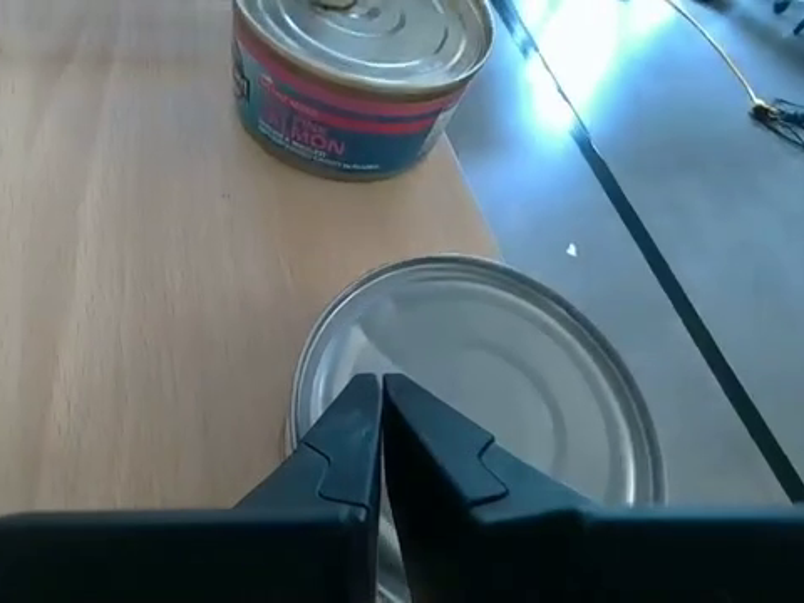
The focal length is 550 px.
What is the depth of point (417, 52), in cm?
16.4
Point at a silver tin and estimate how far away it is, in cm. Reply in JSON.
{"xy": [484, 394], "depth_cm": 13.4}
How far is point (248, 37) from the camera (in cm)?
16.0
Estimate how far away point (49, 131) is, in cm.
17.6
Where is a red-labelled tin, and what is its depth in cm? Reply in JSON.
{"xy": [359, 76], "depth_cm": 15.4}
